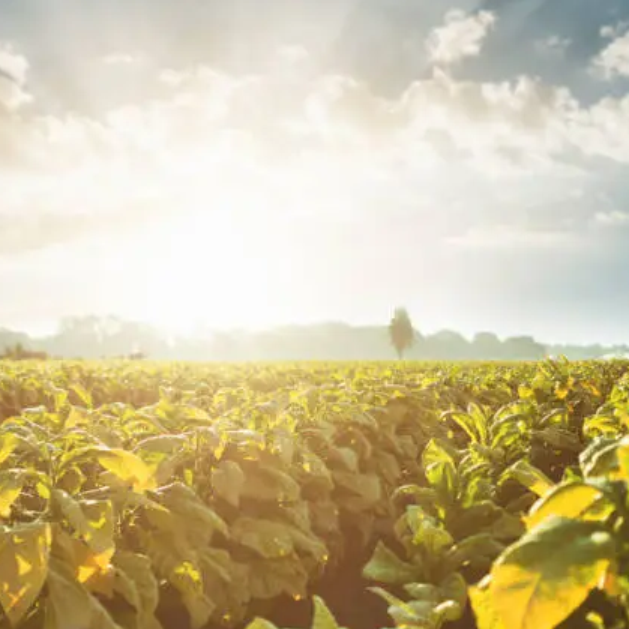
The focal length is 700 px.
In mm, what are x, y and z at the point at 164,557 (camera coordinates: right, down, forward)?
(-714, 1159, 3322)

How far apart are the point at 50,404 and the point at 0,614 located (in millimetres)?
11907

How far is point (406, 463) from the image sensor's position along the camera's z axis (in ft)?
23.4

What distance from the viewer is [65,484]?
345 centimetres

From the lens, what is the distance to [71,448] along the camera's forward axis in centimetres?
359

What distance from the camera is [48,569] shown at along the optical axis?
102 inches

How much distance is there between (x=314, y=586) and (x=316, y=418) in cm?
132

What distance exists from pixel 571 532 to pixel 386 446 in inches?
199

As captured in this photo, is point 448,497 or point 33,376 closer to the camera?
point 448,497

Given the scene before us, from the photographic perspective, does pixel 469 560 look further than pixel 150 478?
Yes

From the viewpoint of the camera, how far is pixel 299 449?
504 centimetres

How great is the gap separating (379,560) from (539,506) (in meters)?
2.01

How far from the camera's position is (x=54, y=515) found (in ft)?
9.70

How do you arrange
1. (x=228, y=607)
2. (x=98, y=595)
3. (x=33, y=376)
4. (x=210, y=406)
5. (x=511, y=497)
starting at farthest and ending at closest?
(x=33, y=376) → (x=210, y=406) → (x=511, y=497) → (x=228, y=607) → (x=98, y=595)

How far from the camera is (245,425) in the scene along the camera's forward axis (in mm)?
5208

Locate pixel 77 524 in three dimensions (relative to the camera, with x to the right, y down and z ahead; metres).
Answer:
(-0.90, 0.80, 2.64)

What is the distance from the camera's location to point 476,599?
2.11m

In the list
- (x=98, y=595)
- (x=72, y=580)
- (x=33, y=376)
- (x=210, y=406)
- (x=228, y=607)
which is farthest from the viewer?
(x=33, y=376)

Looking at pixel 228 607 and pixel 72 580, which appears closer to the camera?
pixel 72 580

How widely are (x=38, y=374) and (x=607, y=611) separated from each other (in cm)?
1624

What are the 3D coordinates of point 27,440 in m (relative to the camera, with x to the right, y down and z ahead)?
(-1.35, 0.60, 3.27)

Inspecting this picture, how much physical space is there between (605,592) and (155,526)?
212cm

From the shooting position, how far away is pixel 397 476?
6.55 metres
